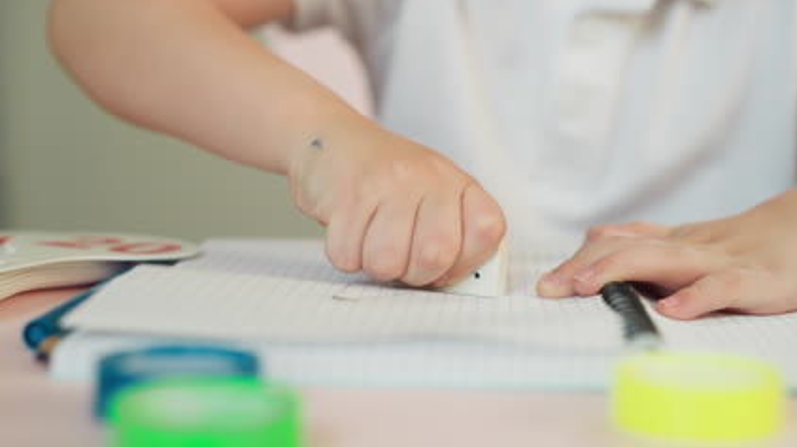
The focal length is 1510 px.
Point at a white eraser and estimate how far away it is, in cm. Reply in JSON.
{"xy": [484, 278], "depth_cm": 60.5}
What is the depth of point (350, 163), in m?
0.63
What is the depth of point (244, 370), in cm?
46.6
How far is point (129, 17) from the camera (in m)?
0.77
